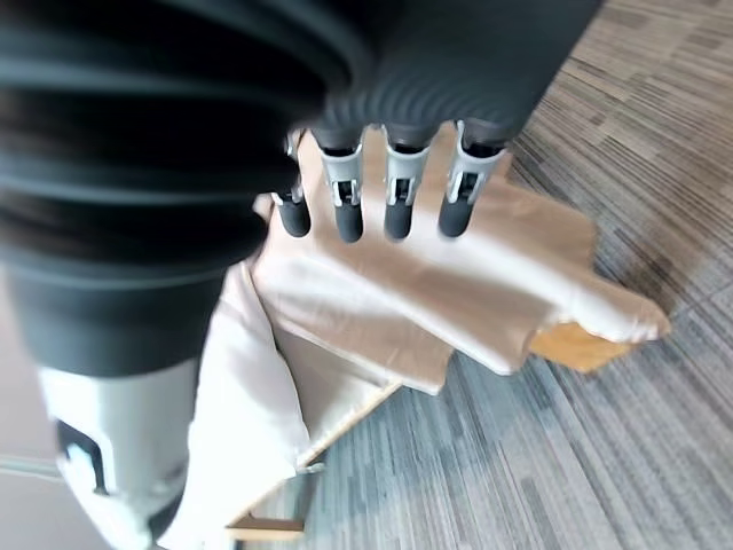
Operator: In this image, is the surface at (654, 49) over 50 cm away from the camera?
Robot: Yes.
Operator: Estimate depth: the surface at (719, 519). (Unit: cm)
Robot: 39.9
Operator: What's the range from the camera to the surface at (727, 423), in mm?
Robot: 423
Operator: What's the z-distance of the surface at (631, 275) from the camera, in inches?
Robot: 22.7
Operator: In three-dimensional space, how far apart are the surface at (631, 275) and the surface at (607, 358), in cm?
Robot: 14.0
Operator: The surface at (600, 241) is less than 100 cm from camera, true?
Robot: Yes.
